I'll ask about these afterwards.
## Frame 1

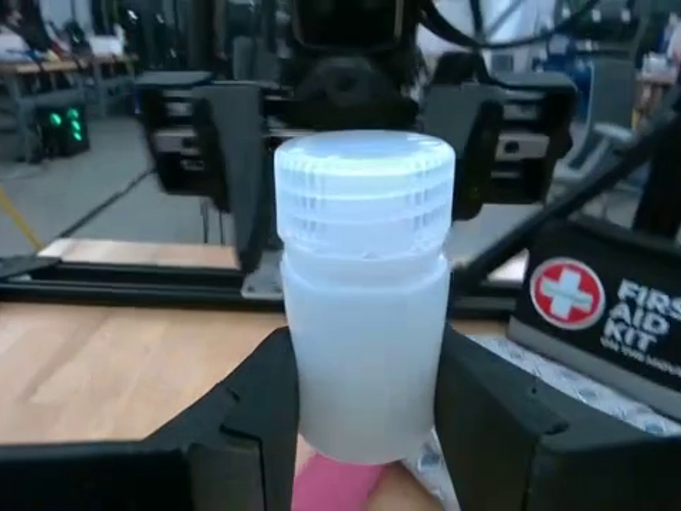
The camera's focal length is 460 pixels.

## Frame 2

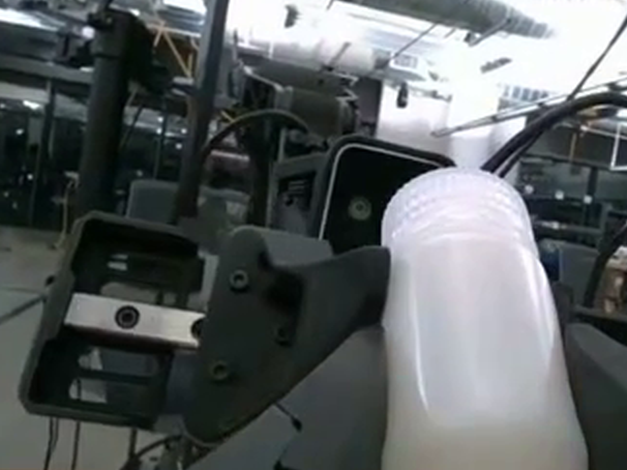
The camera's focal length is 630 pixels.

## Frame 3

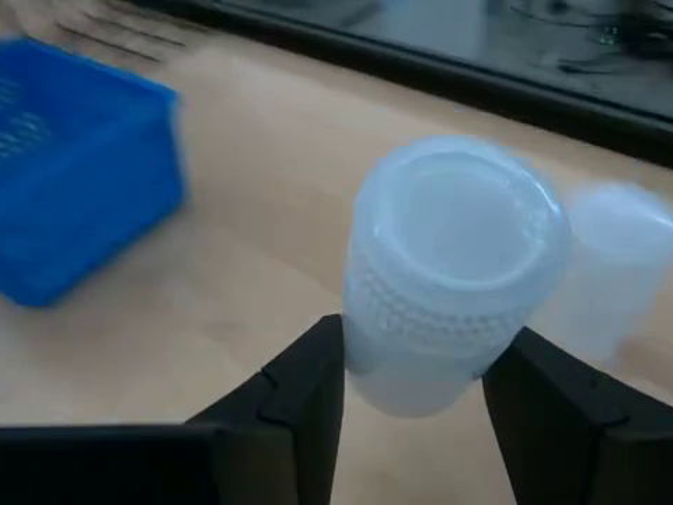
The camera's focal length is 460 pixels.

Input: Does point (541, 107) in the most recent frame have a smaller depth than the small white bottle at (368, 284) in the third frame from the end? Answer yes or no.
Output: No
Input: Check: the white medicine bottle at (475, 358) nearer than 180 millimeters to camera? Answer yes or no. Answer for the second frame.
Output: Yes
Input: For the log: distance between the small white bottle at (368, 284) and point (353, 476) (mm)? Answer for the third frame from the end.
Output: 251 millimeters
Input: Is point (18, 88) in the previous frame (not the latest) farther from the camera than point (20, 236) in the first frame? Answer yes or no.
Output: Yes
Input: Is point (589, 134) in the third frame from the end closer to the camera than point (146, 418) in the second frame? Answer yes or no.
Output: No
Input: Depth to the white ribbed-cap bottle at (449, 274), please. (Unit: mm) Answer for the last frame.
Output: 66 millimeters
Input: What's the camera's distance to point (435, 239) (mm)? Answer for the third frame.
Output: 69 millimeters
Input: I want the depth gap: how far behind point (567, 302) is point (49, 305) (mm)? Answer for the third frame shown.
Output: 60 millimeters
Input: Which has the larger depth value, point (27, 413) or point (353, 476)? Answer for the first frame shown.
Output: Point (27, 413)
